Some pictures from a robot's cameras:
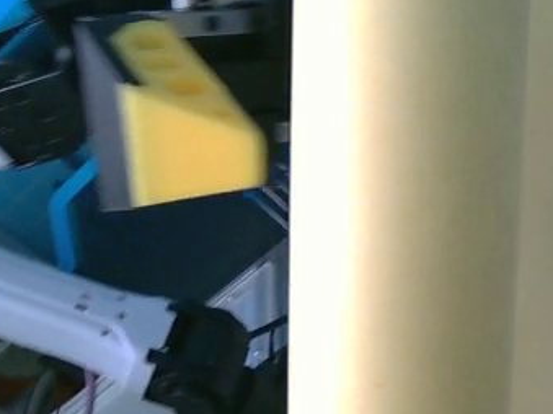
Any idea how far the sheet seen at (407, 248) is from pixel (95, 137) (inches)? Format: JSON {"answer_in": 6.5}
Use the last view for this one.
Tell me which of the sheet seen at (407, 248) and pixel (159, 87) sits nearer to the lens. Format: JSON {"answer": "sheet seen at (407, 248)"}
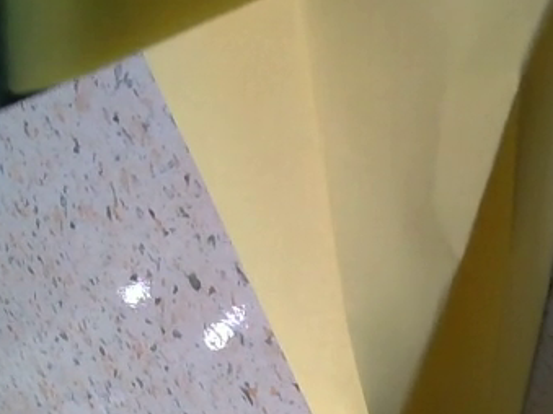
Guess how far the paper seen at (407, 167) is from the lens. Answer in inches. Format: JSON {"answer_in": 3.3}
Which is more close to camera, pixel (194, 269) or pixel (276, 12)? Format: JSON {"answer": "pixel (276, 12)"}
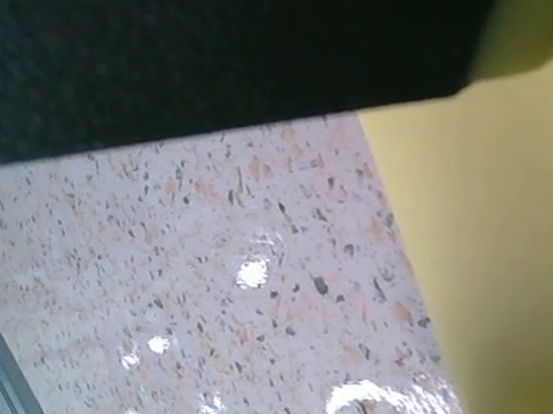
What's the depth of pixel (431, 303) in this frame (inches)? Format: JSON {"answer_in": 3.9}
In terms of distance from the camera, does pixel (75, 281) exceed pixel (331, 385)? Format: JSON {"answer": true}
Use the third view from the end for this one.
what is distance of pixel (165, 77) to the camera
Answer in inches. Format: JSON {"answer_in": 7.1}
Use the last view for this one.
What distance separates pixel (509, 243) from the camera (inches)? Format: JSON {"answer_in": 3.4}
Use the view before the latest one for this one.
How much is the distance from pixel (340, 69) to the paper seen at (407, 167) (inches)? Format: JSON {"answer_in": 0.7}
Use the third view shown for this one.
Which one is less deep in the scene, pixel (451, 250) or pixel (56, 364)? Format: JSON {"answer": "pixel (451, 250)"}
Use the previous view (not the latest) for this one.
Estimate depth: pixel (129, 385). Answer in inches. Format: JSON {"answer_in": 6.4}
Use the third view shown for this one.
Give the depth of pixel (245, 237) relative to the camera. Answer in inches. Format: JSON {"answer_in": 5.5}
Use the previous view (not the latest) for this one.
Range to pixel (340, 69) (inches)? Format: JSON {"answer_in": 3.5}
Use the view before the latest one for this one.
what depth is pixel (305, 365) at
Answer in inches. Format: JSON {"answer_in": 4.3}
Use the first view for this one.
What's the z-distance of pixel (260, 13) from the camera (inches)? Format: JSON {"answer_in": 9.7}
